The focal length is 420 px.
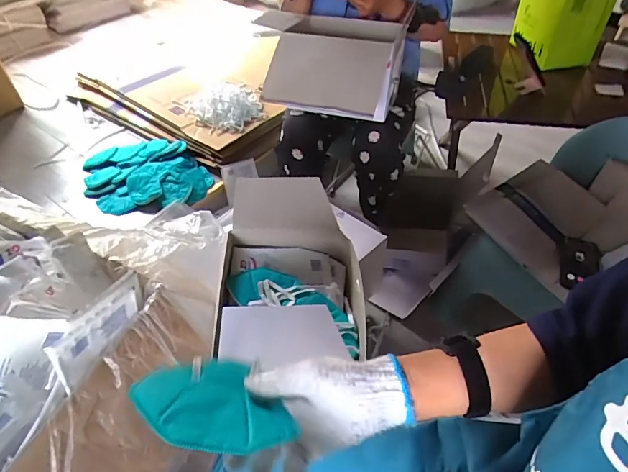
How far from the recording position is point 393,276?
1368 millimetres

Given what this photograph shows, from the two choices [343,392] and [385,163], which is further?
[385,163]

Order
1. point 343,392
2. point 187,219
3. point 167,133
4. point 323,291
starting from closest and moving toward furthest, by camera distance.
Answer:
point 343,392
point 323,291
point 187,219
point 167,133

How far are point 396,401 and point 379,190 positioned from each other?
33.85 inches

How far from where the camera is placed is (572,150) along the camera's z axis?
3.382ft

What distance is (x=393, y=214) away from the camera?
127.7cm

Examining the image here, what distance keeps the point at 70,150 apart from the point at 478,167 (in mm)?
1554

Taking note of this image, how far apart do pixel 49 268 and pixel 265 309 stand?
0.30m

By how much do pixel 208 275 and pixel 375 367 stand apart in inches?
17.28

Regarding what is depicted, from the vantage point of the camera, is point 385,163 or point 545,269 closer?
point 545,269

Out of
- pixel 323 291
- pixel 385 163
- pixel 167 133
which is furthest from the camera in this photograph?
pixel 167 133

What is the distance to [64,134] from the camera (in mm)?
1727

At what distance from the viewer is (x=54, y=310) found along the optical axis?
1.683ft

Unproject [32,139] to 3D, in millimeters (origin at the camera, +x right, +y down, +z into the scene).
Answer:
(-1218, -418, 1824)

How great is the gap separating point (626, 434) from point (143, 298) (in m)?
0.57

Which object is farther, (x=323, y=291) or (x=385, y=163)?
(x=385, y=163)

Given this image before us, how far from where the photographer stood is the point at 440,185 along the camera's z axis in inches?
50.22

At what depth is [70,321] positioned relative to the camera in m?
0.51

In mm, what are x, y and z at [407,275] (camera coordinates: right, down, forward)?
(301, 126, 1352)

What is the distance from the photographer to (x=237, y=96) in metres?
1.58

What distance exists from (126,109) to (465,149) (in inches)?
56.54

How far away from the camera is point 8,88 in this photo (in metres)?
1.80

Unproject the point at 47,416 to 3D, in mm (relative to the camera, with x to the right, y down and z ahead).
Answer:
(-308, 207, 486)
